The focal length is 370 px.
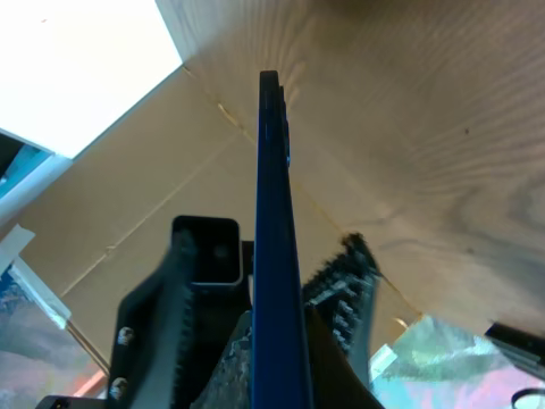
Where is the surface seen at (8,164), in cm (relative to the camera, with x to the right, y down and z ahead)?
(-59.9, -9.2, 82.3)

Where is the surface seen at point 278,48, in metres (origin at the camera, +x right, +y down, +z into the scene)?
(0.007, -0.163, 0.382)

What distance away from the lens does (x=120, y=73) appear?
747 millimetres

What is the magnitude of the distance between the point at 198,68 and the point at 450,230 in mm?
613

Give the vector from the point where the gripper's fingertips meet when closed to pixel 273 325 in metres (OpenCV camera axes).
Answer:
(0.001, -0.013, -0.029)

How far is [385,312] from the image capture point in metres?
0.828

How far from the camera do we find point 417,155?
0.319 meters

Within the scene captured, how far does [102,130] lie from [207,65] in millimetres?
330

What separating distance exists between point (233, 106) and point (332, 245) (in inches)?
14.92

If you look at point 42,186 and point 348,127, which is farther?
point 42,186

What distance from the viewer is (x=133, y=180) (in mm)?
837

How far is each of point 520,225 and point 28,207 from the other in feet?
2.981

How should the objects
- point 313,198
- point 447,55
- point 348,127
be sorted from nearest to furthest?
point 447,55 → point 348,127 → point 313,198

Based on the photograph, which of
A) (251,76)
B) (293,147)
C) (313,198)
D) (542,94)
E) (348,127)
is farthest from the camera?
(313,198)

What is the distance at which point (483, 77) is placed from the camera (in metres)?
0.200

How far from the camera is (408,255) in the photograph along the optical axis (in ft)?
1.841

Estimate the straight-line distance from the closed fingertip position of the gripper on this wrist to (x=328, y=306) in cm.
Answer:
6.5

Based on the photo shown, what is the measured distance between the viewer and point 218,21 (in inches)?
18.29

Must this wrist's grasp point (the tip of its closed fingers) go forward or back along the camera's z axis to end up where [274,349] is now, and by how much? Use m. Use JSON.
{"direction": "back", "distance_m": 0.032}

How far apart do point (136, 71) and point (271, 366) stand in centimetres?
83.3

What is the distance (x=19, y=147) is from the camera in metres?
0.807

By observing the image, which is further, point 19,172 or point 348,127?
point 19,172

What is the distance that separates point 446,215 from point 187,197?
0.606 m

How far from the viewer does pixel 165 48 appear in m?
0.785

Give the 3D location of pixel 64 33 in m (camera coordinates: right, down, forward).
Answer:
(-0.328, -0.269, 0.571)

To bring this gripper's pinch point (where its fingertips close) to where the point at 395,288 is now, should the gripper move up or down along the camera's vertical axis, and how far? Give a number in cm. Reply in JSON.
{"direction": "down", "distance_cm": 15.0}
